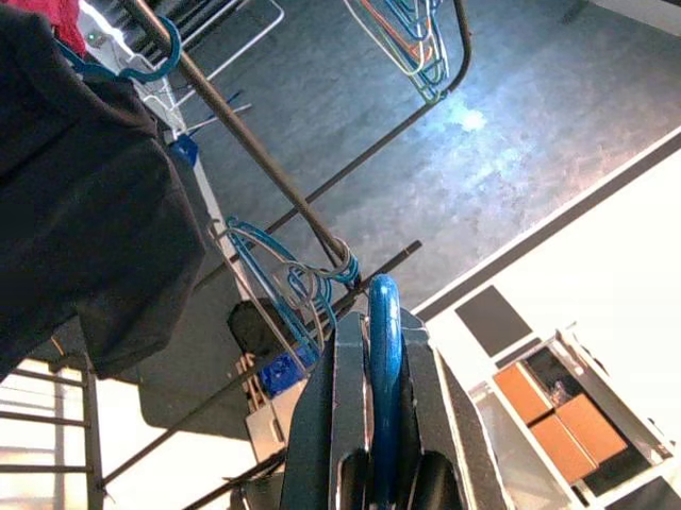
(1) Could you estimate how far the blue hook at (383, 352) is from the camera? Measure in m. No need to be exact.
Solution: 0.08
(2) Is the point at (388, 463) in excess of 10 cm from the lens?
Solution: No
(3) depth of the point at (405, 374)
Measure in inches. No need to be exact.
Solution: 3
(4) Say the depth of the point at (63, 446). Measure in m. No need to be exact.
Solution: 1.05
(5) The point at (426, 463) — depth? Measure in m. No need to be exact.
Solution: 0.07
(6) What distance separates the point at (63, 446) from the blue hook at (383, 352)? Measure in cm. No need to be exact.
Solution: 128
